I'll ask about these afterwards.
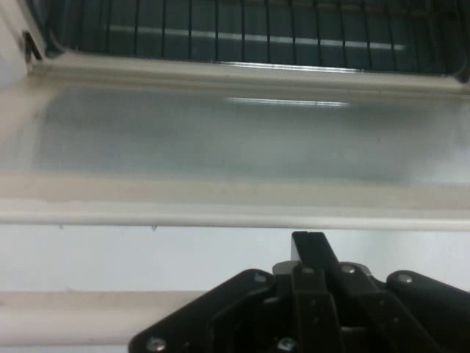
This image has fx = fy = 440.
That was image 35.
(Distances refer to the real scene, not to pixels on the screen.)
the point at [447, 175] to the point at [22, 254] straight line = 38.9 cm
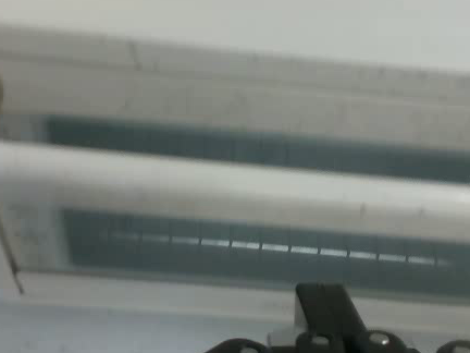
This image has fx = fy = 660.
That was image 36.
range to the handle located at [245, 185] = 25.4 cm
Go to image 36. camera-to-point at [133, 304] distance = 48.0 cm
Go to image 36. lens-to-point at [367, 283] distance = 50.1 cm
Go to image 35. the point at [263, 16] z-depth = 42.2 cm
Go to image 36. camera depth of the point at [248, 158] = 30.9 cm
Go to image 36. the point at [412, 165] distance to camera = 31.3 cm
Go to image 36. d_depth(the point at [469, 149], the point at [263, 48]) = 4.2 cm
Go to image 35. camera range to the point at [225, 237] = 38.3 cm
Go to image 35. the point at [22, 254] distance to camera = 36.0 cm
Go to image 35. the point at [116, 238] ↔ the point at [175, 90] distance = 14.7 cm
